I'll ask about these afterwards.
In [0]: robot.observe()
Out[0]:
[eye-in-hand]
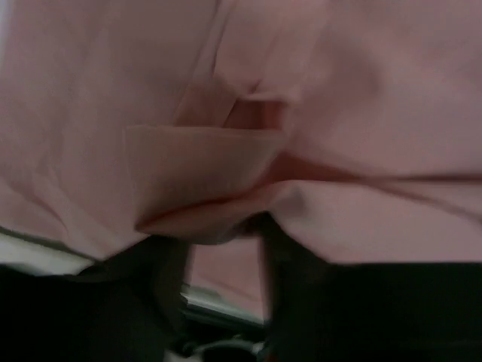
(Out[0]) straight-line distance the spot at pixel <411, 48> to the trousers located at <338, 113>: 4.4 cm
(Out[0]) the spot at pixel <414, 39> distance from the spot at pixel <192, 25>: 10.7 cm
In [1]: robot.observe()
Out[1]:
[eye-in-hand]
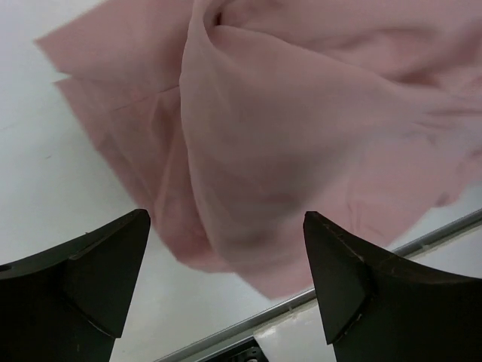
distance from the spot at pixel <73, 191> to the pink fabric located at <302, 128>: 18.1 cm
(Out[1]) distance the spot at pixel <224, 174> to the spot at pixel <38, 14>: 14.2 cm
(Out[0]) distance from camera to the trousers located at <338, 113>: 15.7 cm
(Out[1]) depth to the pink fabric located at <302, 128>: 16.1 cm
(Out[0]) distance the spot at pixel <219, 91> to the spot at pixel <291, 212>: 8.0 cm
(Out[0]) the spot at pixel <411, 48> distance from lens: 14.2 cm
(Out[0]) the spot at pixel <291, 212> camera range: 17.3 cm
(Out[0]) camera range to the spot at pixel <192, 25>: 14.1 cm
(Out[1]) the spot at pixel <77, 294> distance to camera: 8.6 cm
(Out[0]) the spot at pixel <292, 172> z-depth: 16.5 cm
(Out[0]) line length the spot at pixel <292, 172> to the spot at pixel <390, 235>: 7.7 cm
